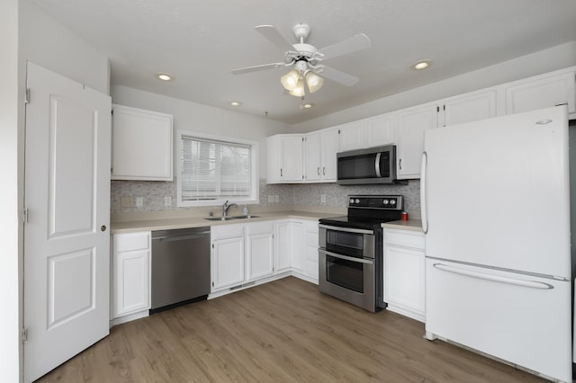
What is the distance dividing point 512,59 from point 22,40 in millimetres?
3952

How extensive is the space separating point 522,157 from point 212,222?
9.48ft

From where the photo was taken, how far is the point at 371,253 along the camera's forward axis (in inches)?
109

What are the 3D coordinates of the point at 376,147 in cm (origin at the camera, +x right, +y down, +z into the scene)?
(105, -52, 311)

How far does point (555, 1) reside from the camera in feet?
5.69

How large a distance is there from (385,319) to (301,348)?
3.25 feet

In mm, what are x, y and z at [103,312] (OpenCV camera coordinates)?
(-1587, 1044, 2260)

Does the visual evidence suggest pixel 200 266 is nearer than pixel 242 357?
No

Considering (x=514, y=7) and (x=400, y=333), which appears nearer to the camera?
(x=514, y=7)

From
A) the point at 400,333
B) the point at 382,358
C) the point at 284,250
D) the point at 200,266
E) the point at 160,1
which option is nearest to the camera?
the point at 160,1

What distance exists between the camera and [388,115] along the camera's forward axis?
311 centimetres

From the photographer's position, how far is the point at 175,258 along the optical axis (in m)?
2.80

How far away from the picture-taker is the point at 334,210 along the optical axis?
4.11 metres

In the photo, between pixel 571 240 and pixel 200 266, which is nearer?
pixel 571 240

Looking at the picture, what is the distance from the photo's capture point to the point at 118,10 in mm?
1791

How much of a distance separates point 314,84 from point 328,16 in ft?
1.52

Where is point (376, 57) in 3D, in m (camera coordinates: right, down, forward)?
(0.82, -1.24, 2.42)

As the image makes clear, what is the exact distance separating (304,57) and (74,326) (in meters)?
2.63

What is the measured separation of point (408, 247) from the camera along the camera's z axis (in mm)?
2602

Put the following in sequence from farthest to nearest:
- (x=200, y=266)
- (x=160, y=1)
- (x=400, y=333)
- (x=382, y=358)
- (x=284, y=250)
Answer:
(x=284, y=250)
(x=200, y=266)
(x=400, y=333)
(x=382, y=358)
(x=160, y=1)

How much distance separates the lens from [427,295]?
7.55 feet

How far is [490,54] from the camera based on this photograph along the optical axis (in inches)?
94.3

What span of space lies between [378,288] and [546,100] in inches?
86.5
